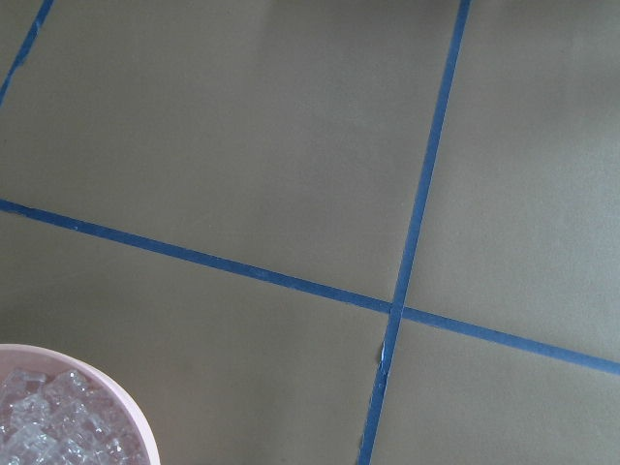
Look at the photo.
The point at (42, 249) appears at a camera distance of 38.6cm.
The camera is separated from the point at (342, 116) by 42.6cm.
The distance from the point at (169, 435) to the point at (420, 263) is 25.4cm.
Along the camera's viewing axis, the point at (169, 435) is 35.8cm out.
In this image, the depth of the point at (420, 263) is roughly 39.8cm.
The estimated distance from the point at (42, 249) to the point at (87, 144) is 10.1cm.
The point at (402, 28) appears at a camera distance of 45.1cm.
